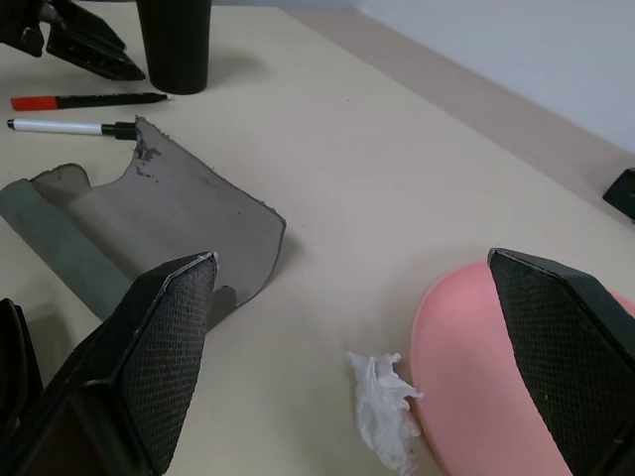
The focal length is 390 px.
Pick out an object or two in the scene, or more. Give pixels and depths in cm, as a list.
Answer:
- crumpled white scrap [384,421]: 19.8 cm

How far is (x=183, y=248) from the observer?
0.249m

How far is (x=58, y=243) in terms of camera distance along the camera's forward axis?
21.7cm

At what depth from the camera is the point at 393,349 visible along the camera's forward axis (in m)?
0.233

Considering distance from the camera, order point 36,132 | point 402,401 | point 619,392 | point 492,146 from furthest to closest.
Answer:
point 492,146 → point 36,132 → point 402,401 → point 619,392

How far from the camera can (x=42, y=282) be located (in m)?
0.223

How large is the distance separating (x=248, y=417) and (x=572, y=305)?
0.166 meters

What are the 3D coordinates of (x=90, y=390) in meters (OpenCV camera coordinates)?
(-0.031, 0.022, 0.055)

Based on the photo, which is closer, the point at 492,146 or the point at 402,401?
the point at 402,401

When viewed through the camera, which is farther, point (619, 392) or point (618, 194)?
point (618, 194)

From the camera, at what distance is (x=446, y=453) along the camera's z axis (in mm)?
187

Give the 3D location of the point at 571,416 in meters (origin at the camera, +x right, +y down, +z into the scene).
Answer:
(0.046, 0.031, 0.068)

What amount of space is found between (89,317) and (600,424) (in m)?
0.226

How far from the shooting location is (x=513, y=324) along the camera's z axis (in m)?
0.090

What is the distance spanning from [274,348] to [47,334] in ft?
0.390

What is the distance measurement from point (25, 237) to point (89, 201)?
50 mm

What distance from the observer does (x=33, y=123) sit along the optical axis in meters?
0.303

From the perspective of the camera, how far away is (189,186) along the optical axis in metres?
0.266
